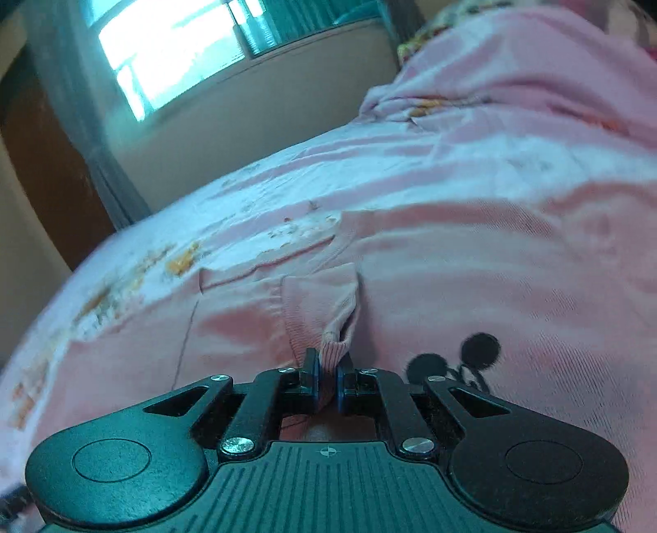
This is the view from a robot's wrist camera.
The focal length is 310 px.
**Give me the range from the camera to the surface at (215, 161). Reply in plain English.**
The range from the camera to the surface at (215, 161) is 4.8 feet.

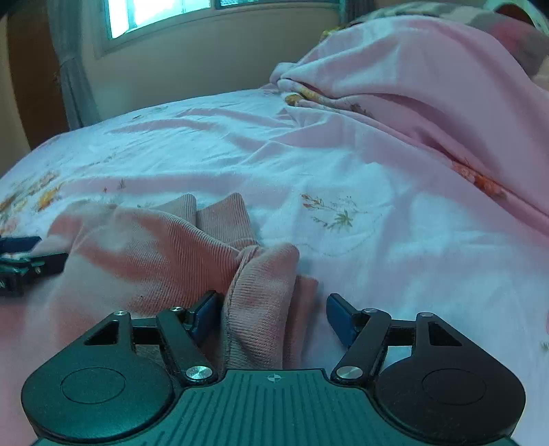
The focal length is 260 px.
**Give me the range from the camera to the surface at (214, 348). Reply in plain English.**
The range from the camera to the surface at (214, 348) is 0.4 feet.

